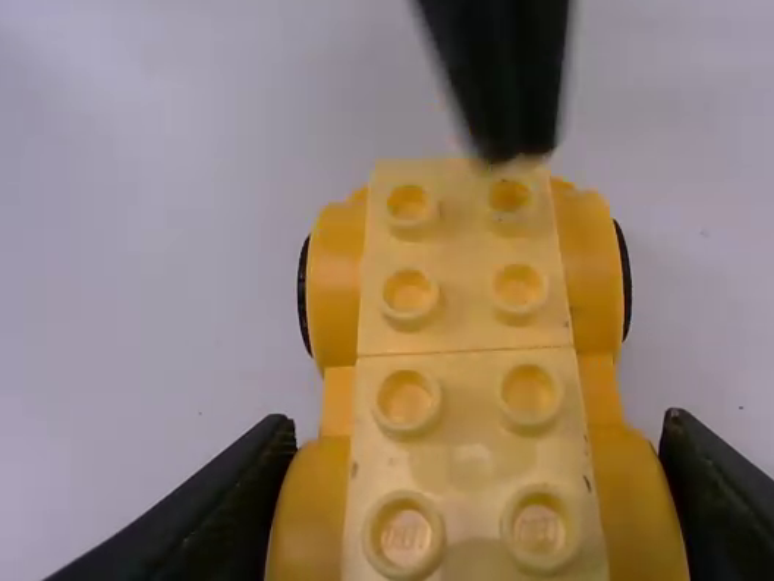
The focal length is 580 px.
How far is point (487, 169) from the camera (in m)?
0.098
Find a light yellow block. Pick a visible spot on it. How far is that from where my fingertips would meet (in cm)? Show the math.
Where the fingertips would meet: at (475, 446), depth ≈ 9.5 cm
Light yellow block: at (474, 486), depth ≈ 7.2 cm
Ahead = object depth - fingertip depth = 7.2 - 9.5 = -2.3 cm
Right of the fingertips ≈ 0.0 cm
Down from the fingertips ≈ -0.3 cm
Total distance = √(ahead² + right² + down²) = √((-2.3)² + 0.0² + (-0.3)²) = 2.3 cm
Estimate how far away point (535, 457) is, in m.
0.074
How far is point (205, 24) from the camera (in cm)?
19.4
